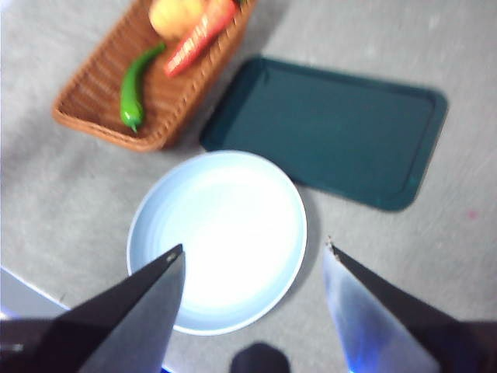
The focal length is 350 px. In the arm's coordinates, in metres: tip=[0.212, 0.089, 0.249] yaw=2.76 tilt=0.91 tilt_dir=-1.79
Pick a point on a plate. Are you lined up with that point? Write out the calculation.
Plate: pixel (218, 238)
Going straight down, the gripper lands at: (305, 344)
Error right in the image ≈ -0.088 m
Error up in the image ≈ 0.108 m
Image right, in the arm's axes = (cos(yaw), sin(yaw)) = (cos(2.76), sin(2.76)) = (-0.928, 0.372)
Image up, in the arm's axes = (-sin(yaw), cos(yaw)) = (-0.372, -0.928)
Move = error right * image right + error up * image up = -0.088 * (-0.928, 0.372) + 0.108 * (-0.372, -0.928) = (0.041, -0.133) m
New position = tip + move = (0.212, 0.089) + (0.041, -0.133) = (0.253, -0.044) m
Length of the move = sqrt(0.041^2 + (-0.133)^2) = 0.139 m
Lined up (within 0.02 m)? 0.139 >= 0.02, so no
